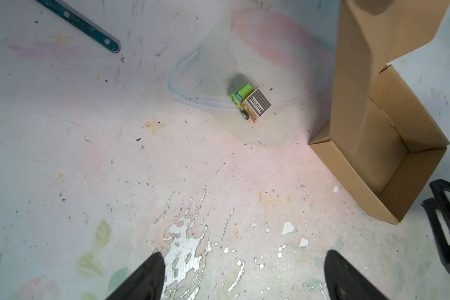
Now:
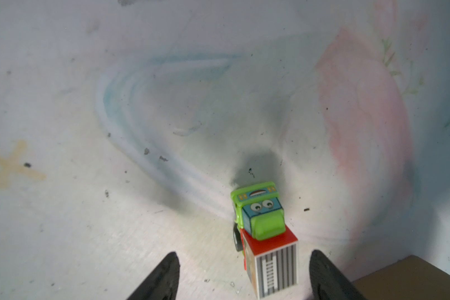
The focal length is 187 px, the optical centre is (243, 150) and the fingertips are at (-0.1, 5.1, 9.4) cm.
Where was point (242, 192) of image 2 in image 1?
[233, 94]
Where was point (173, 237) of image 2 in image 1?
[219, 128]
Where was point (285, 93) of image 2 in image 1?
[225, 47]
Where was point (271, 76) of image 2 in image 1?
[216, 45]
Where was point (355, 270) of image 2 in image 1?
[326, 108]
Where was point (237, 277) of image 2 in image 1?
[259, 137]
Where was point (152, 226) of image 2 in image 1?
[208, 127]
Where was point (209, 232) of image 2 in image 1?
[232, 120]
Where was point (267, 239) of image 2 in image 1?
[247, 94]
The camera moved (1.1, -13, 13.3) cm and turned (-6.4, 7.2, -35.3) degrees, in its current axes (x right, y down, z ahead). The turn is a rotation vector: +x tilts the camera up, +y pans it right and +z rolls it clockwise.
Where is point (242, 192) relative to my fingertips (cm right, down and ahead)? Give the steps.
Same point in image 1: (233, 94)
Lens distortion: small, but non-square pixels can throw off triangulation
Estimated depth ≈ 11.8 cm
Right of the camera ≈ 0.0 cm
Down from the camera ≈ 2.4 cm
From the fingertips = (right, down, depth) - fingertips = (0.0, 2.4, 11.8) - (-0.1, 5.1, 9.4) = (0.1, -2.7, 2.4) cm
Between the fingers? no
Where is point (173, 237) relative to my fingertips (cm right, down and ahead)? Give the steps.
Same point in image 1: (219, 128)
Lens distortion: small
Corrected for the turn = (219, 128) rotated by (6.4, -7.2, 35.3) degrees = (220, 90)
Disparity in y = 90 - 237 = -147 px
Pixels from centre = 90 - 150 = -60 px
Depth = (focal length · move down - pixels from centre · move ahead) / disparity = (187 · (-13) - (-60) · 13.3) / (-147) = (-2431 - (-798)) / (-147) = -1633 / (-147) = 11.1 cm
Right of the camera ≈ -4.1 cm
Down from the camera ≈ 4.7 cm
From the fingertips = (right, down, depth) - fingertips = (-4.1, 4.7, 11.1) - (-0.1, 5.1, 9.4) = (-4.0, -0.4, 1.7) cm
Between the fingers? no
